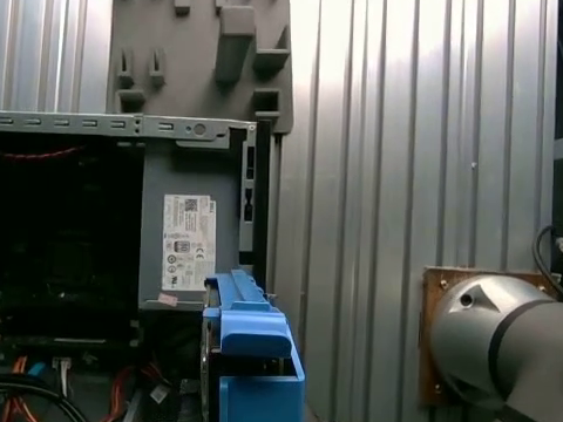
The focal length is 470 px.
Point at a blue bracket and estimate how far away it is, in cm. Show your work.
Location: (260, 408)
Edges: (219, 382), (303, 375)
Size in the image = sqrt((303 - 219)**2 + (382 - 375)**2) = 84 px
Real size ~ 2.1 cm
Distance = focal length * real size / size in the image = 470 * 2.1 / 84 = 11.8 cm
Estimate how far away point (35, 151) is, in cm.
38.1
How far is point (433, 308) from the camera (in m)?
0.531
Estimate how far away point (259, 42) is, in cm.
53.4
